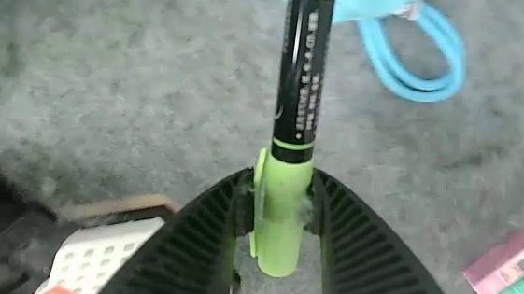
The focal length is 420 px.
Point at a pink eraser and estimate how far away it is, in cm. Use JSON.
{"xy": [501, 266], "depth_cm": 26.4}
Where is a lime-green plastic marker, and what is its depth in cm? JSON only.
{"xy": [285, 163], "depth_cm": 12.2}
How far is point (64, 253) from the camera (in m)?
0.224
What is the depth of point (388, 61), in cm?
22.7
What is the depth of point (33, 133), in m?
0.226
